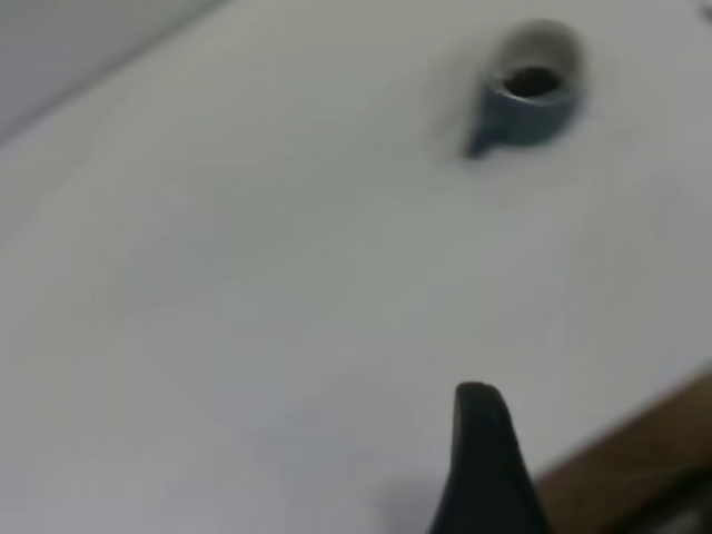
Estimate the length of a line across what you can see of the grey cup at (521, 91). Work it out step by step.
True span ≈ 8.6 cm
Opposite edges: (480, 82), (577, 103)
Apparent span = √((577 - 480)² + (103 - 82)²) = 99 px
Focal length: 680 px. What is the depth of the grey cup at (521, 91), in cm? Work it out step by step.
Depth = focal length × true span / apparent span = 680 × 8.6 / 99 = 59.1 cm
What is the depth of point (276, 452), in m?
0.599
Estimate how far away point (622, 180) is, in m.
0.608
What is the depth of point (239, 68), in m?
0.693
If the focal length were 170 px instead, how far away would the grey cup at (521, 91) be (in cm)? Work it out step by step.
Depth = focal length × true span / apparent span = 170 × 8.6 / 99 = 14.8 cm
